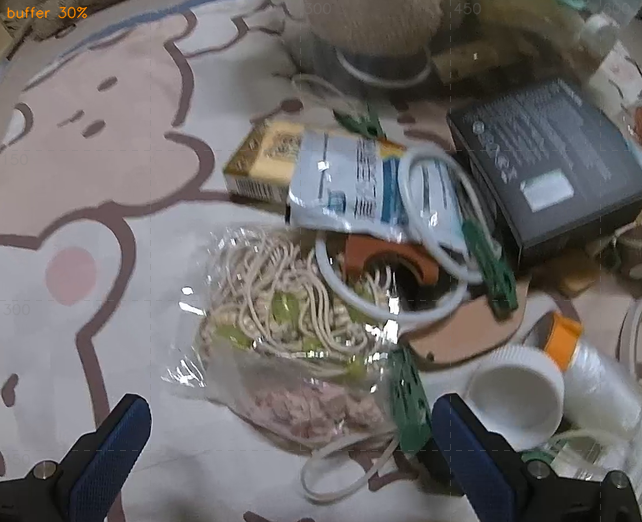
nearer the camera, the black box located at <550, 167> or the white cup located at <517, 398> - the white cup
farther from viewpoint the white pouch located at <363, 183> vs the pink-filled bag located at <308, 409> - the white pouch
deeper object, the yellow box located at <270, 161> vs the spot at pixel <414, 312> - the yellow box located at <270, 161>
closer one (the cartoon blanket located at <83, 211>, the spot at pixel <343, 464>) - the spot at pixel <343, 464>
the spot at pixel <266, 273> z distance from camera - 15.6 cm
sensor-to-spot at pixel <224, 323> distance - 14.4 cm
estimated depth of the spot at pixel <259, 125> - 20.1 cm
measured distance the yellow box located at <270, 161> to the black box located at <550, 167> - 15.3 cm
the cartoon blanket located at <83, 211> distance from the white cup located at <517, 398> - 27.5 cm
